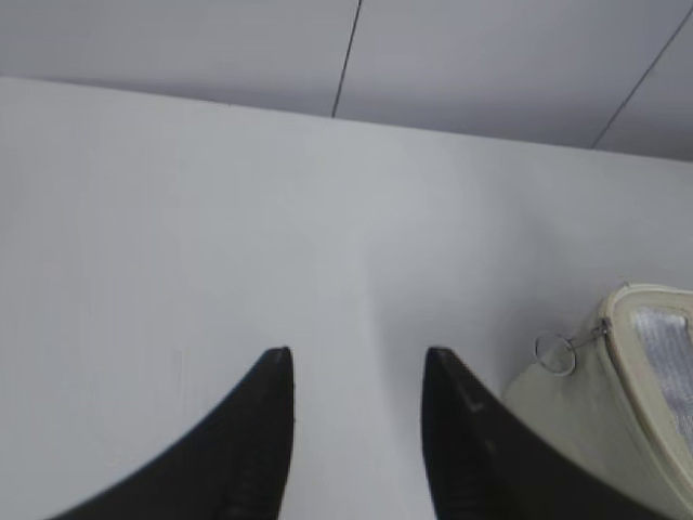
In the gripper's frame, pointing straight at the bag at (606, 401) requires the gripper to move down.
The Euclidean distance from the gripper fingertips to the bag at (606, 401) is 244 mm.
